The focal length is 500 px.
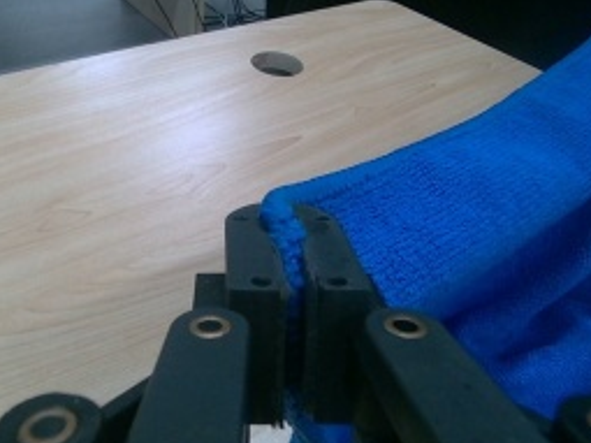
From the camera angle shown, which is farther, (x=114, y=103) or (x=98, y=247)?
(x=114, y=103)

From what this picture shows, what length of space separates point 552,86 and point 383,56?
0.339m

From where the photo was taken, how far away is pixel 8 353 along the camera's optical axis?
21.6 cm

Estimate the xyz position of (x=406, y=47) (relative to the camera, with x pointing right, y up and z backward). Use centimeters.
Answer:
(11.5, 18.4, -55.0)

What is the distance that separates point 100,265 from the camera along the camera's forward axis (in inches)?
10.40

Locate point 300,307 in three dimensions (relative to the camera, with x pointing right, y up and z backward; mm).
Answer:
(1, -15, -88)

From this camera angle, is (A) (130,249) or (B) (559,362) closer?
(B) (559,362)

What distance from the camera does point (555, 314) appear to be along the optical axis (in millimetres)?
263

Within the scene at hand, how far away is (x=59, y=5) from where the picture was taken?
1.777 metres

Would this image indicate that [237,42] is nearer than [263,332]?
No

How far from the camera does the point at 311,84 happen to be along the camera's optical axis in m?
0.454

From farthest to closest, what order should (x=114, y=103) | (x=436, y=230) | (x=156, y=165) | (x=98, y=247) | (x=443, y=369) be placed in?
1. (x=114, y=103)
2. (x=156, y=165)
3. (x=98, y=247)
4. (x=436, y=230)
5. (x=443, y=369)

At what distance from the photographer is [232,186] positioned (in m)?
0.332

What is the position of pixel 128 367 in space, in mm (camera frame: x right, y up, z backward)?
(-77, -68, -225)

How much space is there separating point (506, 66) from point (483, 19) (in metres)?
0.717

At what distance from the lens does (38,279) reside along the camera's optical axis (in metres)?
0.249

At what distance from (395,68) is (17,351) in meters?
0.422

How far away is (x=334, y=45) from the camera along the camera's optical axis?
525 millimetres

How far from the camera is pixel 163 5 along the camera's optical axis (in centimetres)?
173.5

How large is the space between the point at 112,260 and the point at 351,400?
217 mm

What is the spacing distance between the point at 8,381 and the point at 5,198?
12.6 cm

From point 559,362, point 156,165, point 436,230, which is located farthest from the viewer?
point 156,165

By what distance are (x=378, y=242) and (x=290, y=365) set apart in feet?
0.192
